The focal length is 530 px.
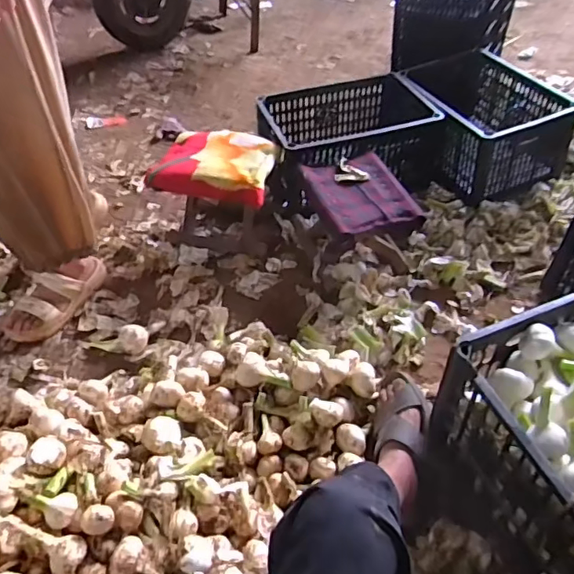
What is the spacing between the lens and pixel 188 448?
882mm

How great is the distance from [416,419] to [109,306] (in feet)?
2.439

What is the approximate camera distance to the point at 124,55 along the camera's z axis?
2.360 metres

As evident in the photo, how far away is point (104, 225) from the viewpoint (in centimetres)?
146.9

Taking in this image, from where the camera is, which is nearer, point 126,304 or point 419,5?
point 126,304

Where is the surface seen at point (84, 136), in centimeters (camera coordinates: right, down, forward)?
(-68.9, -51.0, 179.0)

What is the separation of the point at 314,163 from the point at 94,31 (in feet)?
5.910

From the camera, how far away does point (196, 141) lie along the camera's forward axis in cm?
133.5

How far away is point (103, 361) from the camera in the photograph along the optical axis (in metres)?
1.157

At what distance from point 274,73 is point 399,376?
1635mm

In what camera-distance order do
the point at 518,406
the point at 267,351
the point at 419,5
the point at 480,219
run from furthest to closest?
the point at 419,5 → the point at 480,219 → the point at 267,351 → the point at 518,406

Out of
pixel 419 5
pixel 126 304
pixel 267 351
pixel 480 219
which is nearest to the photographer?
pixel 267 351

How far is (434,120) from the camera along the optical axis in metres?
1.380

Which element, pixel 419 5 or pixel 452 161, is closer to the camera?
pixel 452 161

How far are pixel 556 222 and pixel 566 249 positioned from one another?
0.255 m

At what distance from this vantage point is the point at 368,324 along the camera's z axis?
46.54 inches

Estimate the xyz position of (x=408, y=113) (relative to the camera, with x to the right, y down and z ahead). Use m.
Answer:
(0.355, -0.506, 1.534)

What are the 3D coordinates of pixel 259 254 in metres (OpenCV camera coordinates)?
(-0.072, -0.084, 1.357)

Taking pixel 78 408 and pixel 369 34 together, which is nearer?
pixel 78 408

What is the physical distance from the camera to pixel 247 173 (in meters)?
1.224

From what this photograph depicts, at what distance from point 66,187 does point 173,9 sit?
64.57 inches

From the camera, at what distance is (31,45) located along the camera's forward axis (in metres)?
0.798

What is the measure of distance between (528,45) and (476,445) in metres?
2.002
